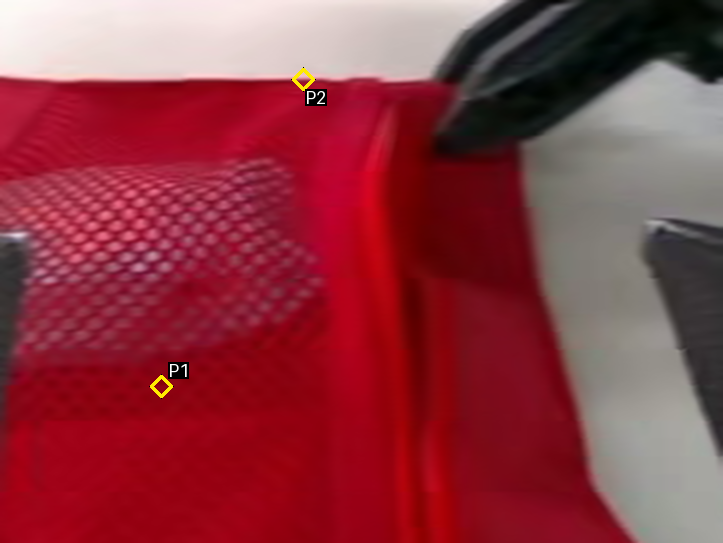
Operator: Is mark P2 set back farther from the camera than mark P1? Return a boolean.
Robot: True
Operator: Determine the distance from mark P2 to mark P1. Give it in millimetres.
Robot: 128
